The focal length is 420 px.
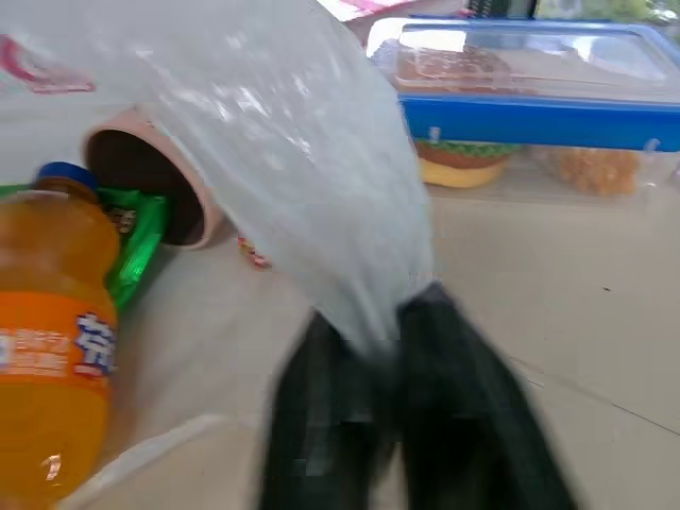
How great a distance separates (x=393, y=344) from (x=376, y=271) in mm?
12

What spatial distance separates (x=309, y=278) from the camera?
0.066m

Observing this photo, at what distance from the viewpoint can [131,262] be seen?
20.8cm

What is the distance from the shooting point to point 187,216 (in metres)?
0.237

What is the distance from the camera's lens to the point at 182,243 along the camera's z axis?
23.4cm

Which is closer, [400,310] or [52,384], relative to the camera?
[400,310]

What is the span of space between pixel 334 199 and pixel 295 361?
0.026 meters

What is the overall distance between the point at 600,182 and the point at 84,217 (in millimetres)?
297

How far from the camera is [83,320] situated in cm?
15.5

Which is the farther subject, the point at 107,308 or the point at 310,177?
the point at 107,308

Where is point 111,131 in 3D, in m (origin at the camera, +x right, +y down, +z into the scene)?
(-0.112, -0.062, 0.207)

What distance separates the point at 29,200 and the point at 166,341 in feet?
0.282

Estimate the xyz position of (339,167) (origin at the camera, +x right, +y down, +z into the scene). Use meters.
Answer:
(0.001, -0.015, 0.069)

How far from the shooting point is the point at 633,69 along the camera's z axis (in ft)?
0.776

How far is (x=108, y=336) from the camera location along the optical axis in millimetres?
165

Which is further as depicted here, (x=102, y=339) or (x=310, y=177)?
(x=102, y=339)

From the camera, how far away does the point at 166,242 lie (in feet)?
0.776
